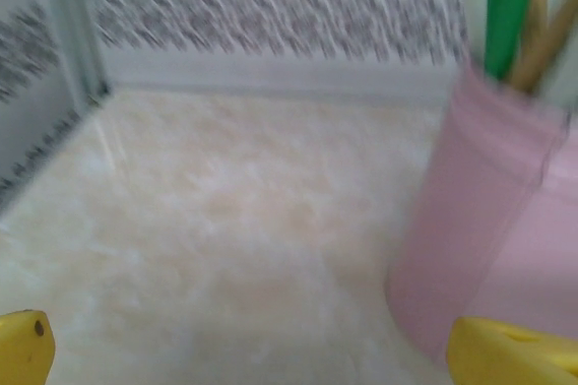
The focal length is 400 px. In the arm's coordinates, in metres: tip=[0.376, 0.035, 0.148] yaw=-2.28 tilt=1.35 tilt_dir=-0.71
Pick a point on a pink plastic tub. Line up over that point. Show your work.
Pink plastic tub: pixel (491, 250)
Going straight down, the gripper lands: below the image
Offset right in the image: about 0.100 m
Offset up in the image: about 0.060 m
Image right, in the arm's axes = (cos(yaw), sin(yaw)) = (cos(-2.28), sin(-2.28)) = (-0.651, -0.759)
Image up, in the arm's axes = (-sin(yaw), cos(yaw)) = (0.759, -0.651)
Move = offset right * image right + offset up * image up = 0.100 * (-0.651, -0.759) + 0.060 * (0.759, -0.651) = (-0.020, -0.115) m
Target = tip + move = (0.376, 0.035) + (-0.020, -0.115) = (0.356, -0.080) m
Length of the move = sqrt((-0.020)^2 + (-0.115)^2) = 0.117 m
Already lined up (within 0.02 m)? 0.117 >= 0.02, so no
